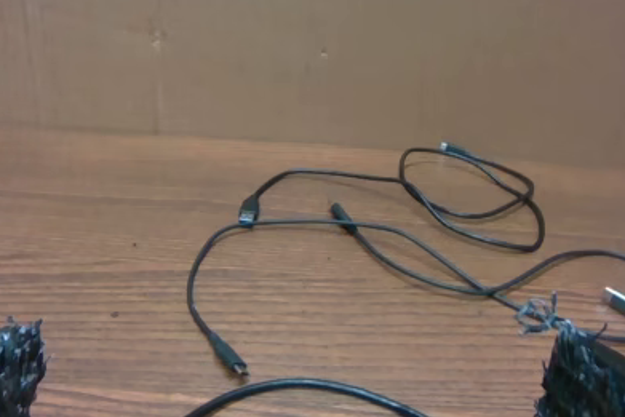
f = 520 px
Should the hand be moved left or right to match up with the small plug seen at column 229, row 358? From what I can see, left.
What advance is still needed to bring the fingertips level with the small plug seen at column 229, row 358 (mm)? 166 mm ahead.
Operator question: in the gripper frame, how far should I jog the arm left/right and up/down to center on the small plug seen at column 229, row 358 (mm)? It's 43 mm left and 167 mm down in the gripper's frame.
